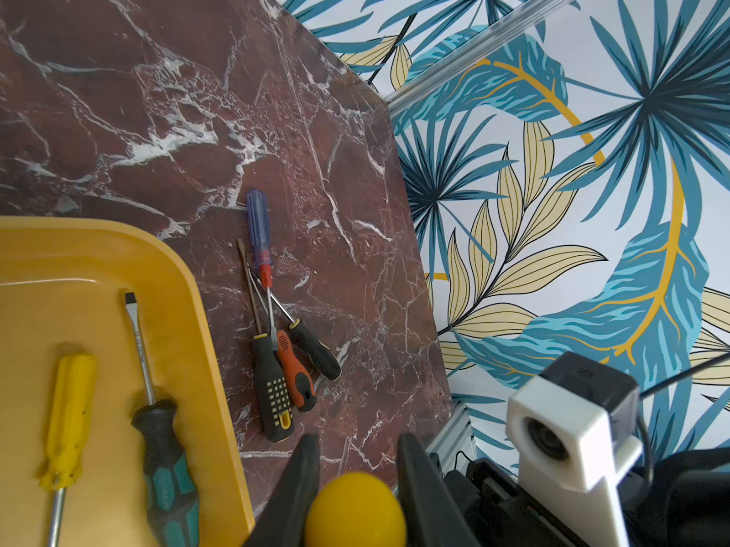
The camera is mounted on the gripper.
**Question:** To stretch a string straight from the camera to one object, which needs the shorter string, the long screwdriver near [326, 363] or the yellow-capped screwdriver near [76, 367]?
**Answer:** the yellow-capped screwdriver

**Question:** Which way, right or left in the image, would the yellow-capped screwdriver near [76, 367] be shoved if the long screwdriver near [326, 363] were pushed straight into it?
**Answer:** left

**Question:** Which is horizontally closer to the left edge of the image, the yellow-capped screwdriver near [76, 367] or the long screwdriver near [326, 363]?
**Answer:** the yellow-capped screwdriver

